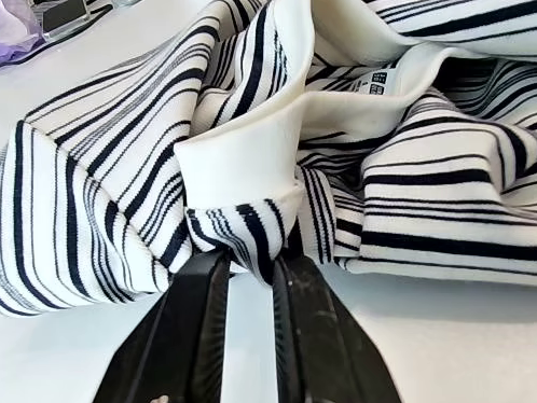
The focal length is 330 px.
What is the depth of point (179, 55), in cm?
12.5
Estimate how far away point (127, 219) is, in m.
0.104
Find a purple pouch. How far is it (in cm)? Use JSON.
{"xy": [10, 32], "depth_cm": 48.7}
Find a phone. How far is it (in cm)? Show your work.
Position in the image: (62, 18)
Edges: (42, 28), (87, 9)
Size in pixels = √((87 - 42)² + (28 - 9)²) = 49 px
Real size ≈ 7.9 cm
Distance = focal length × real size / size in pixels = 330 × 7.9 / 49 = 53.2 cm
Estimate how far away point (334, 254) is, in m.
0.099
